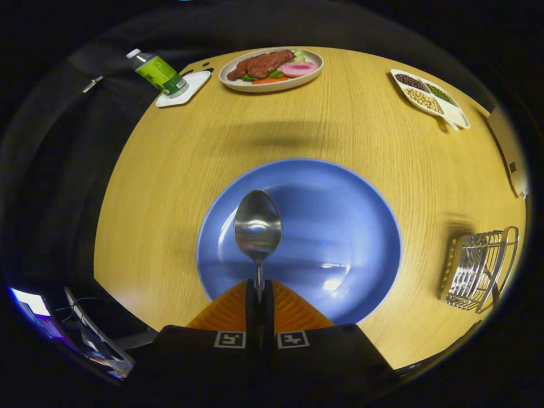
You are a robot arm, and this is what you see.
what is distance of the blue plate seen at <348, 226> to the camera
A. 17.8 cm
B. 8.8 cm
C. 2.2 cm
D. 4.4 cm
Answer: A. 17.8 cm
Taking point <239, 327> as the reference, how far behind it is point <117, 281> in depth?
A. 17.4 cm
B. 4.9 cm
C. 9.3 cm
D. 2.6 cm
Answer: A. 17.4 cm
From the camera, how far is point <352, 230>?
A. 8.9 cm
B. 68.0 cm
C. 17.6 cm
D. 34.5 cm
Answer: C. 17.6 cm
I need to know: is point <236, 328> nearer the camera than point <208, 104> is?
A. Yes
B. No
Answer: A. Yes
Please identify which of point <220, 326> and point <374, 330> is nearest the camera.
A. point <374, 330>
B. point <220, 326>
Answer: B. point <220, 326>
